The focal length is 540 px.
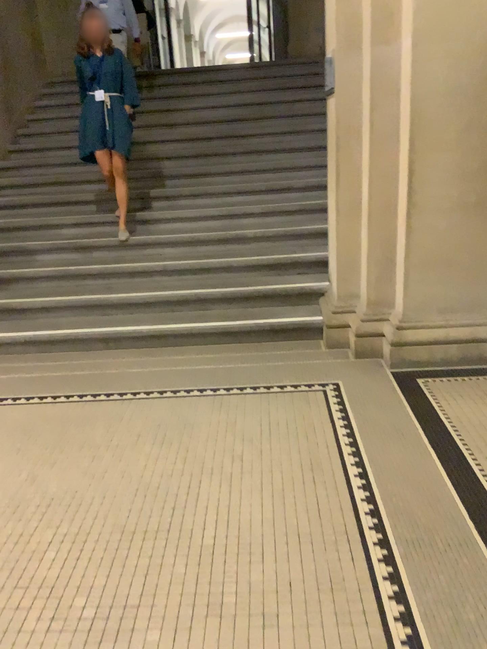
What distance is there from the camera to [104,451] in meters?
2.62

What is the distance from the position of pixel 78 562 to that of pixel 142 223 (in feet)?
11.1

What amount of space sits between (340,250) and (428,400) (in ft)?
3.92

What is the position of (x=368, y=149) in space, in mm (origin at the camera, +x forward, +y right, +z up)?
(3154, 727, 974)

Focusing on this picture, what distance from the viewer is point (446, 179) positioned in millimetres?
2990

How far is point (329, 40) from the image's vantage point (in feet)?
10.5

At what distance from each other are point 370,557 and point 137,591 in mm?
792

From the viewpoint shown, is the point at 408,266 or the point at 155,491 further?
the point at 408,266

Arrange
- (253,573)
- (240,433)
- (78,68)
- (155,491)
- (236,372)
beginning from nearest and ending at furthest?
(253,573) → (155,491) → (240,433) → (236,372) → (78,68)

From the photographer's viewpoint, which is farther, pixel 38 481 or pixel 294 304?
pixel 294 304

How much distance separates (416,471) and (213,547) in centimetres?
92

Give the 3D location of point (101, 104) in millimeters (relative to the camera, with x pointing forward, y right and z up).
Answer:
(4262, -1105, 1673)

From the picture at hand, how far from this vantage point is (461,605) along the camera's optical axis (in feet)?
5.43

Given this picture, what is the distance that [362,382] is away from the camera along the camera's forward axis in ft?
10.2

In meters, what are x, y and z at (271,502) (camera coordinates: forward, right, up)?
(2.18, 0.12, -0.74)

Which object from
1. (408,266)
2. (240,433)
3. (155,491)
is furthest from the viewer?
(408,266)

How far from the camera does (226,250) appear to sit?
452 centimetres

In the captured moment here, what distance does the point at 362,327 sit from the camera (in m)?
3.42

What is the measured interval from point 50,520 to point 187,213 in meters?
3.29

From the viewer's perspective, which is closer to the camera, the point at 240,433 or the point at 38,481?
the point at 38,481

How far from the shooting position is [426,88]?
285 centimetres

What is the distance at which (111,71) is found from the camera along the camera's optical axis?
4.24 m

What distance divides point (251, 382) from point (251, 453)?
744mm
